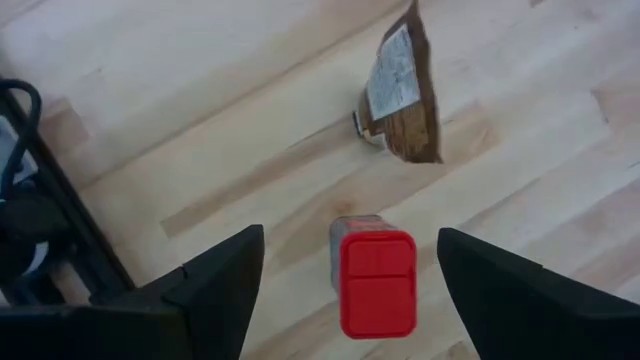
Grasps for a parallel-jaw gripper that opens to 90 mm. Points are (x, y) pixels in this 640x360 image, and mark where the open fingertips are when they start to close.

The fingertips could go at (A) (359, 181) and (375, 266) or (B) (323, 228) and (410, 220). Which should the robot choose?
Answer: B

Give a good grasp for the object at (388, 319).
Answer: [[319, 271], [418, 268]]

